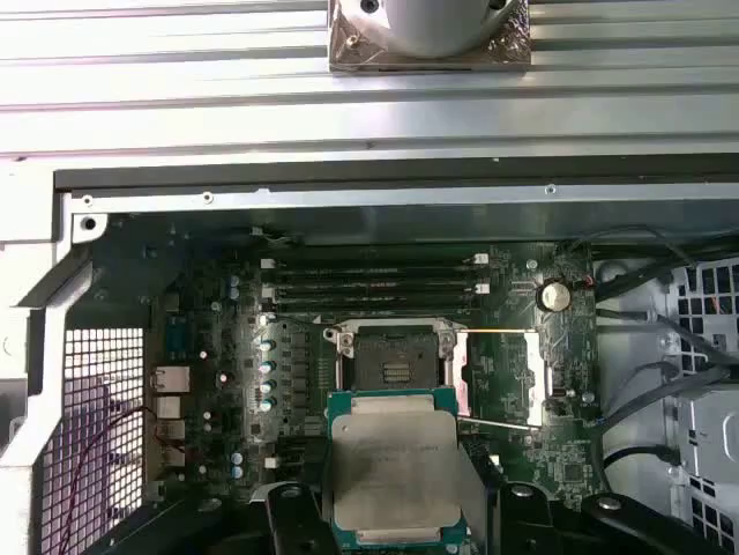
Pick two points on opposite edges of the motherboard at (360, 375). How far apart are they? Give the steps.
Physical size ≈ 28.1 cm
Edge pixels: (189, 375), (597, 375)
Size in the image = 597 - 189 = 408 px
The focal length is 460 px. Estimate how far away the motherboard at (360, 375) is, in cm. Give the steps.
Distance from the camera = focal length · physical size / size in the image = 460 · 28.1 / 408 = 31.7 cm
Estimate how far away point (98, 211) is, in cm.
18.7
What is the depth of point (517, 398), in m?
0.321
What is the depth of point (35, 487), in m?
0.188
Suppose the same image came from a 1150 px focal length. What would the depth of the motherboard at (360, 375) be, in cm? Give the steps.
Distance from the camera = focal length · physical size / size in the image = 1150 · 28.1 / 408 = 79.2 cm
